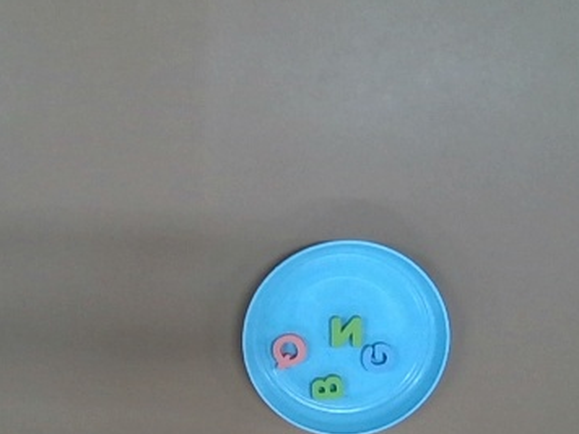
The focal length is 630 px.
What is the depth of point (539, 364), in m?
0.63
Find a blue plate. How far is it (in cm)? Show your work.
Position in the image: (345, 329)
Edge pixels: (243, 338), (449, 338)
Size in the image = 449 - 243 = 206 px
True size ≈ 19.8 cm
Depth = focal length * true size / size in the image = 630 * 19.8 / 206 = 60.6 cm
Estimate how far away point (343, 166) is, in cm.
58.8
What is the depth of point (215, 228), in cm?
60.6
